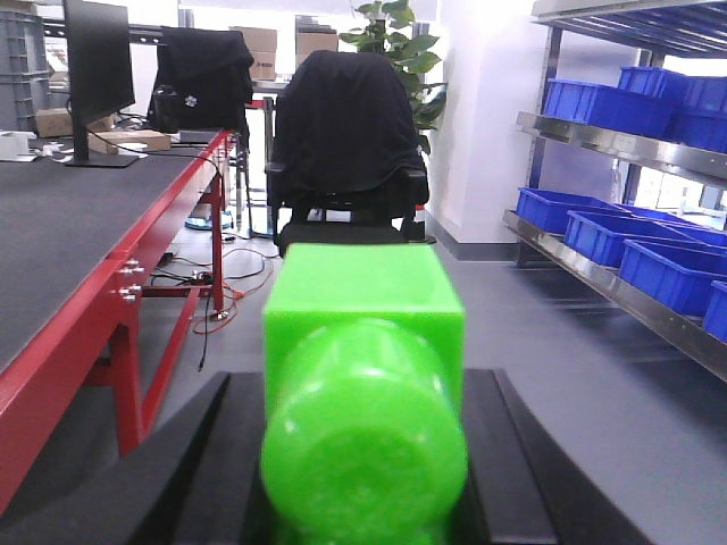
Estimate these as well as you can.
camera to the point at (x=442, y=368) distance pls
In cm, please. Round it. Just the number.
9
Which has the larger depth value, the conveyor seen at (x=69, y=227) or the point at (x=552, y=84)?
point at (x=552, y=84)
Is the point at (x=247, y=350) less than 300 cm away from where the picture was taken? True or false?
True
